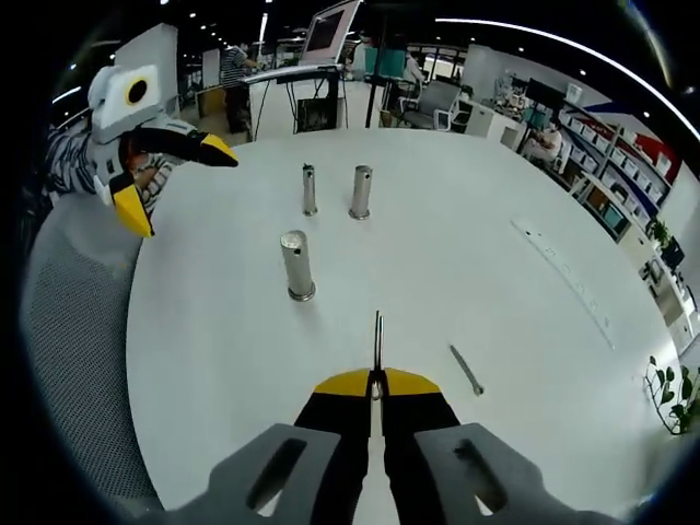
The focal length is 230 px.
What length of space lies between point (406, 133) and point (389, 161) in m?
0.239

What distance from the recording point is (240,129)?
8.439ft

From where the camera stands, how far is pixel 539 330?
0.206m

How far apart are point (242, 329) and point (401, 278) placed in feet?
0.527

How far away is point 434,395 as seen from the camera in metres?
0.081

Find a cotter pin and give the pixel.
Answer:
[376, 340]

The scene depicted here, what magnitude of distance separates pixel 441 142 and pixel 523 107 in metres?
3.962

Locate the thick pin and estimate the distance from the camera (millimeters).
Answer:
(295, 266), 170 millimeters

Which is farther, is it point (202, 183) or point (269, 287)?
point (202, 183)

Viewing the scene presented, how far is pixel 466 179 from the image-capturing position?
421 mm

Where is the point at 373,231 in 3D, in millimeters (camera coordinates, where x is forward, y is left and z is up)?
(274, -11, 43)

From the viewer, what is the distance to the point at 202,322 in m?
0.171

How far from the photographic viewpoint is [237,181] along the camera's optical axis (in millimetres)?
324

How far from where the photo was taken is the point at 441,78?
4015 millimetres

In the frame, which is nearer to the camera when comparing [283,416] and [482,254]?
[283,416]

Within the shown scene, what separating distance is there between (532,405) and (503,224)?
28.4 cm

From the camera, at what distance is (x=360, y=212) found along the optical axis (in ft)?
0.918

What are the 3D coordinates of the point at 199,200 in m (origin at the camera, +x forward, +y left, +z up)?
(0.284, 0.258, 0.104)
